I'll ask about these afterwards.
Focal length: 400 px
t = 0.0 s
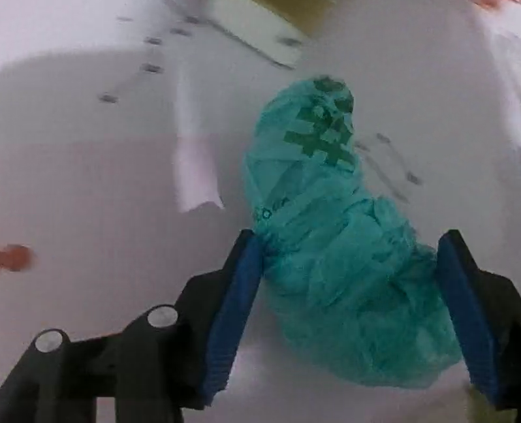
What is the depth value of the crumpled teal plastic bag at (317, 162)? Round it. 5 in
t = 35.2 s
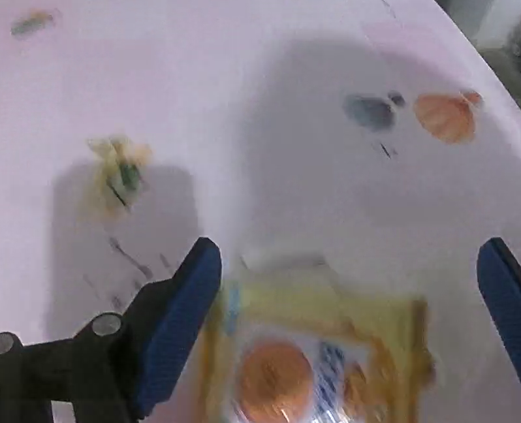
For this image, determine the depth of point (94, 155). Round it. 11 in
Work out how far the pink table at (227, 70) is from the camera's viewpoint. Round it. 13 in
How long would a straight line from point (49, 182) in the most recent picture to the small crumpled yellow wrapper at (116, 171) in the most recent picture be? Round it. 2 in
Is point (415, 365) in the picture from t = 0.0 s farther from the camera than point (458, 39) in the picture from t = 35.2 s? No
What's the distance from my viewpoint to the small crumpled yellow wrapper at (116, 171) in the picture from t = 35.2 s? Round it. 10 in
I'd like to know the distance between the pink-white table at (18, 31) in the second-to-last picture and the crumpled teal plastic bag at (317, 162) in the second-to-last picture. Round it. 7 in
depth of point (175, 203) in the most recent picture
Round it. 10 in
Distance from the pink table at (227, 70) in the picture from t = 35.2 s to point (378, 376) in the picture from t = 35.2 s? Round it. 10 in
